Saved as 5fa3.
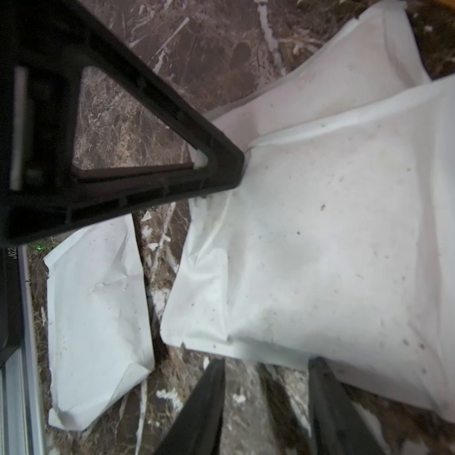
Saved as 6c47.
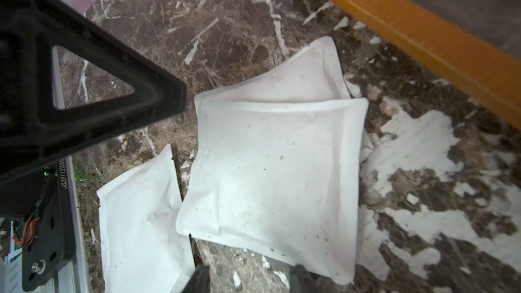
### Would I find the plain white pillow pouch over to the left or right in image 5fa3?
right

